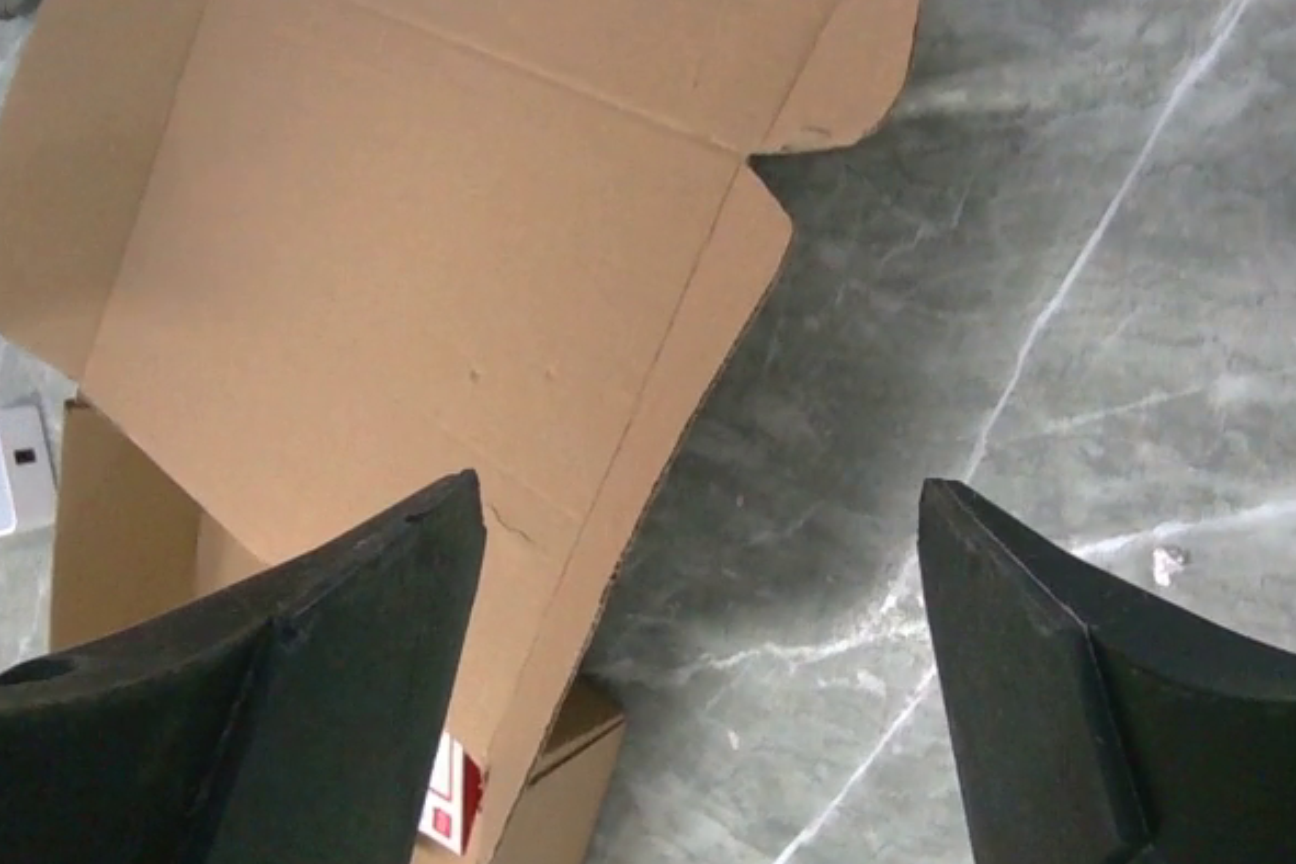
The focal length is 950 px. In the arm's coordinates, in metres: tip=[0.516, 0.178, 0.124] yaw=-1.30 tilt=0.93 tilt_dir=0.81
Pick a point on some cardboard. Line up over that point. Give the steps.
Cardboard: at (382, 231)
Spot straight below the gripper: (965, 410)
Error right in the image ≈ -0.176 m
Error up in the image ≈ 0.048 m
Image right, in the arm's axes = (cos(yaw), sin(yaw)) = (cos(-1.30), sin(-1.30)) = (0.267, -0.964)
Image up, in the arm's axes = (-sin(yaw), cos(yaw)) = (0.964, 0.267)
Move = error right × image right + error up × image up = -0.176 × (0.267, -0.964) + 0.048 × (0.964, 0.267) = (-0.001, 0.182) m
Target = tip + move = (0.516, 0.178) + (-0.001, 0.182) = (0.515, 0.360) m
Distance to move = √((-0.001)² + 0.182²) = 0.182 m
Lined up before the move (within 0.02 m)? 0.182 ≥ 0.02, so no
